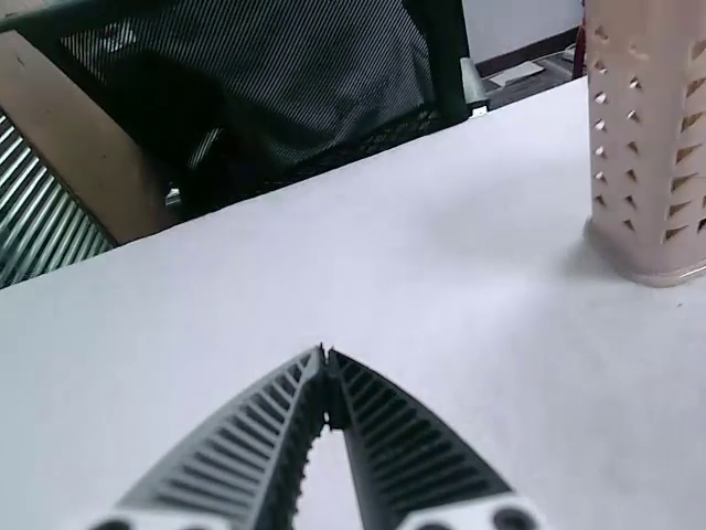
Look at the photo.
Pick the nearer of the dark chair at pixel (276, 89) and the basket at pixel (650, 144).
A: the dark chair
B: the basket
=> B: the basket
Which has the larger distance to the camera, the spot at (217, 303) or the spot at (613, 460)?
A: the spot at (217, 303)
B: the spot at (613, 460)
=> A: the spot at (217, 303)
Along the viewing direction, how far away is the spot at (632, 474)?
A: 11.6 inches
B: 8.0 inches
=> B: 8.0 inches
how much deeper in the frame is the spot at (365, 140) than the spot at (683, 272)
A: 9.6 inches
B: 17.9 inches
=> B: 17.9 inches
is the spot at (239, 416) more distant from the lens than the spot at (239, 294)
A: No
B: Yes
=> A: No
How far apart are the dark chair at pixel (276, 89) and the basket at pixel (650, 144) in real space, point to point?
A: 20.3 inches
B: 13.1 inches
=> A: 20.3 inches
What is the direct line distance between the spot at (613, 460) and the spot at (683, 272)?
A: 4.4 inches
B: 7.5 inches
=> A: 4.4 inches
